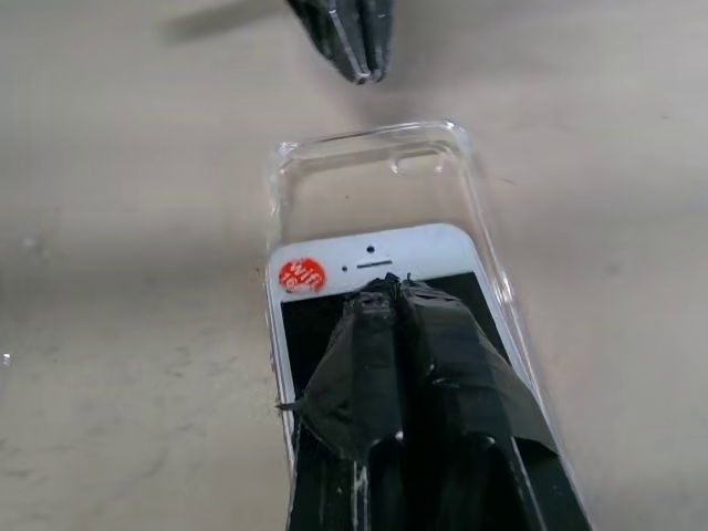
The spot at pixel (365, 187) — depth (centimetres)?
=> 12.6 centimetres
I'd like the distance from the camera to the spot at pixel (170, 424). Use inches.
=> 3.9 inches
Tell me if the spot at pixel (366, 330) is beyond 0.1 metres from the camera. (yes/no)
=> no
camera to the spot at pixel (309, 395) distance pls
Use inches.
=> 2.5 inches
